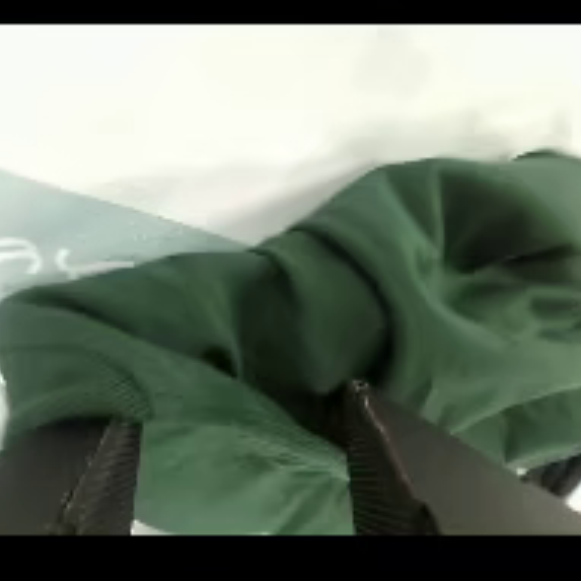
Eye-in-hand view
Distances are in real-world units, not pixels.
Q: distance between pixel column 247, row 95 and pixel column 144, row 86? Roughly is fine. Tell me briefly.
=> Just about 3 centimetres.
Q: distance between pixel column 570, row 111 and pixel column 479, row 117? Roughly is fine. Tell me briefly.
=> Just about 8 centimetres.
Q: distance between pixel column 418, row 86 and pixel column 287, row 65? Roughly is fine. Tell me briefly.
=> Just about 7 centimetres.
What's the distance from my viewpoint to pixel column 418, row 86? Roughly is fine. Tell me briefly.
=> Close to 25 centimetres.
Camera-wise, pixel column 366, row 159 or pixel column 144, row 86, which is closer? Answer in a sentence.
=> Pretty sure it's pixel column 144, row 86.
